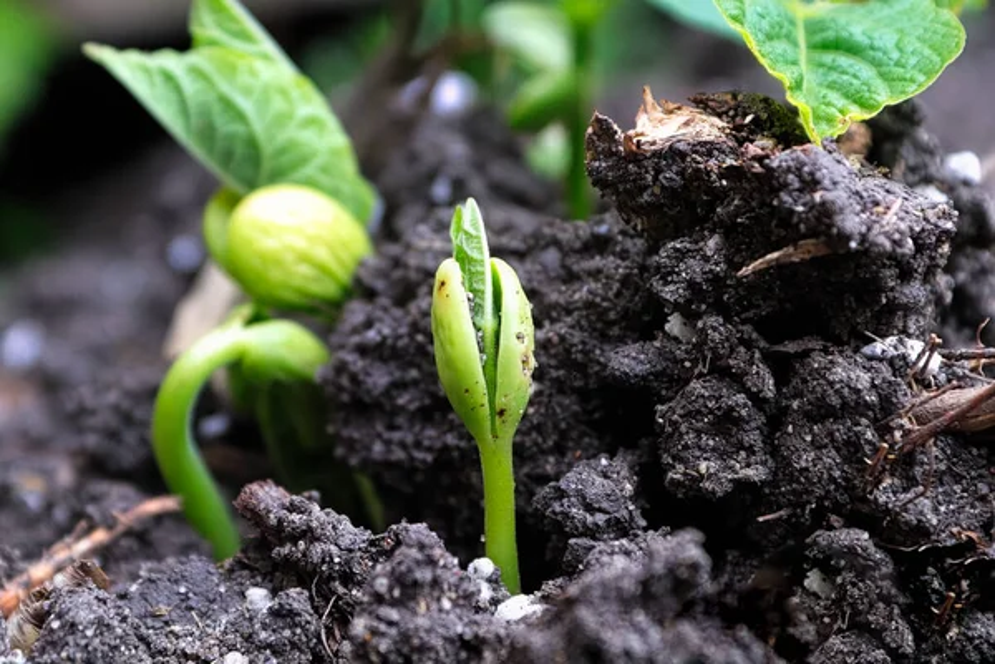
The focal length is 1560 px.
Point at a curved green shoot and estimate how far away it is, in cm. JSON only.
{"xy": [179, 404], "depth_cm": 21.2}
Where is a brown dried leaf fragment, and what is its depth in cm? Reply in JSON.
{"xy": [670, 125], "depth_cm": 18.8}
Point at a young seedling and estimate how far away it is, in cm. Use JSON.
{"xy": [485, 369], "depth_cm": 17.8}
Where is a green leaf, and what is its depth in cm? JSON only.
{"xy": [244, 118], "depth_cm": 23.3}
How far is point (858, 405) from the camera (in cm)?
17.8
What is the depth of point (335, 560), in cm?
17.9
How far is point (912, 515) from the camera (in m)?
0.174
